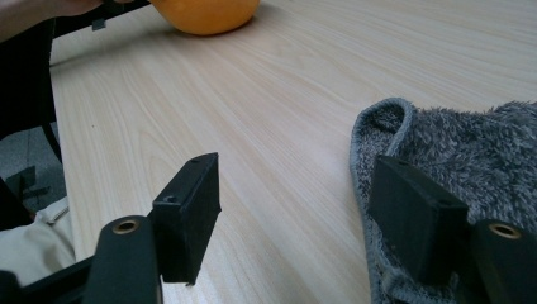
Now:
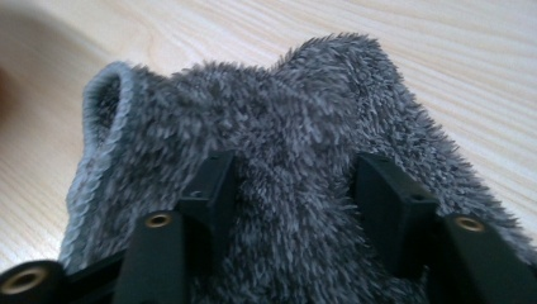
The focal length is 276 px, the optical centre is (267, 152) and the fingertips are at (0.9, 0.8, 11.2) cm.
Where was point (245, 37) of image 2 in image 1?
[443, 100]
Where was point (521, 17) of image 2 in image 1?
out of view
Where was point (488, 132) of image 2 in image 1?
out of view
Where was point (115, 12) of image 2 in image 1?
[350, 78]
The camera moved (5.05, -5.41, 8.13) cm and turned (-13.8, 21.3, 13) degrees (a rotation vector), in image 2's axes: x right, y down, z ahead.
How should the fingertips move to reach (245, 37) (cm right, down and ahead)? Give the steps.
Match in image 1: (443, 100)
Lens distortion: small
With the camera's turn undone = (443, 100) rotated by (13.8, -21.3, -13) degrees = (309, 13)
Shift in x = 309 - 245 = 64 px
Pixels from centre = 309 - 267 = 42 px
Depth = (focal length * move right - pixels from centre * move ahead) / shift = (276 * 5.05 - 42 * 8.13) / 64 = (1393.8 - 341.46) / 64 = 1052.34 / 64 = 16.4 cm
Right of the camera = (x - centre x) * depth / focal length = (245 - 267) * 16.4 / 276 = -1.3 cm
Down from the camera = (y - centre y) * depth / focal length = (37 - 152) * 16.4 / 276 = -6.8 cm
Offset = (right, down, depth) - fingertips = (-1.3, -6.8, 16.4) - (0.9, 0.8, 11.2) = (-2.2, -7.6, 5.2) cm
Between the fingers? no
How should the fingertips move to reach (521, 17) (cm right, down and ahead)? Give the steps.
Match in image 1: out of view, so can't triangulate
Estimated depth ≈ 16.6 cm
Right of the camera = (x - centre x) * depth / focal length = (521 - 267) * 16.6 / 276 = 15.3 cm
Down from the camera = (y - centre y) * depth / focal length = (17 - 152) * 16.6 / 276 = -8.1 cm
Offset = (right, down, depth) - fingertips = (15.3, -8.1, 16.6) - (0.9, 0.8, 11.2) = (14.4, -8.9, 5.4) cm
Between the fingers? no
